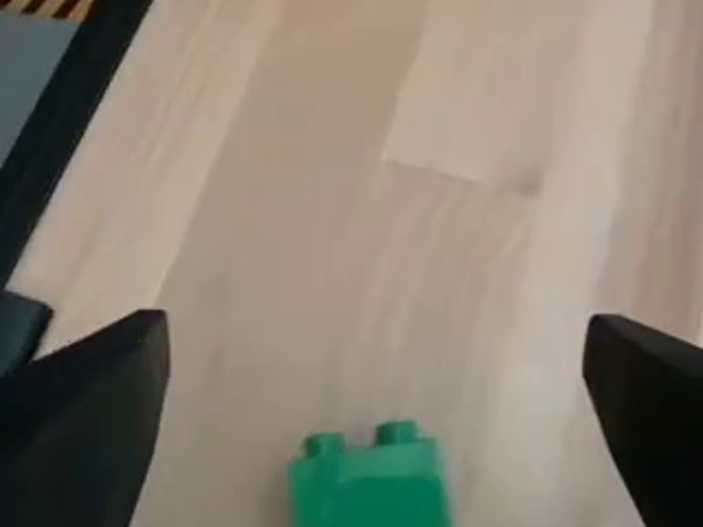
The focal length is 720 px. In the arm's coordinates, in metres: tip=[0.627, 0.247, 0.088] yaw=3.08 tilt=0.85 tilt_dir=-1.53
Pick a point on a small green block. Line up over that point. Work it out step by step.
Small green block: at (367, 490)
Going straight down, the gripper lands at: (400, 410)
Offset right in the picture ≈ -0.007 m
Offset up in the picture ≈ -0.017 m
Picture right, in the arm's axes = (cos(yaw), sin(yaw)) = (cos(3.08), sin(3.08)) = (-0.998, 0.062)
Picture up, in the arm's axes = (-sin(yaw), cos(yaw)) = (-0.062, -0.998)
Move = offset right * picture right + offset up * picture up = -0.007 * (-0.998, 0.062) + (-0.017) * (-0.062, -0.998) = (0.008, 0.017) m
Target = tip + move = (0.627, 0.247) + (0.008, 0.017) = (0.635, 0.264) m
Length of the move = sqrt(0.008^2 + 0.017^2) = 0.019 m
Already lined up (within 0.02 m)? 0.019 < 0.02, so yes
